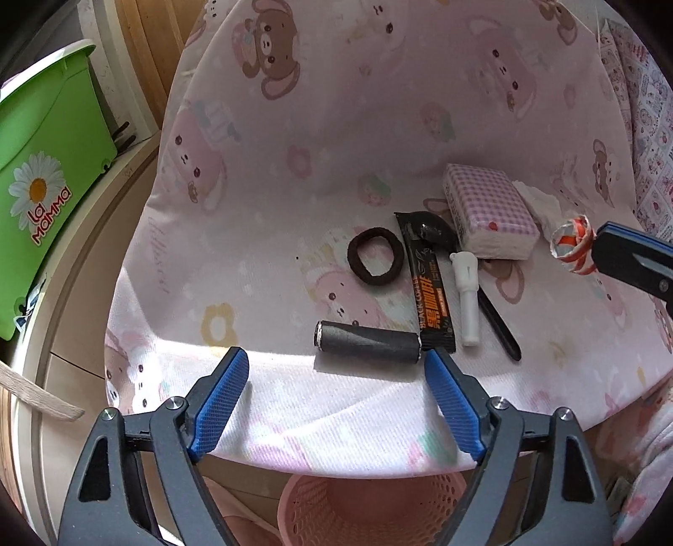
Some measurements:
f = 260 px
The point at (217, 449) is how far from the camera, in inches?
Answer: About 4.0 in.
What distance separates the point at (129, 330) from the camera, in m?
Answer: Looks like 0.129 m.
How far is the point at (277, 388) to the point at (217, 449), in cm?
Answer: It's about 4.9 cm.
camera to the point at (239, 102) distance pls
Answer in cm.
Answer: It's about 14.9 cm away.
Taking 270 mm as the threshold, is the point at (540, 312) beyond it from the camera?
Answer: No.
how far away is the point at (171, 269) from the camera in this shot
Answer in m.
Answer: Close to 0.154 m.
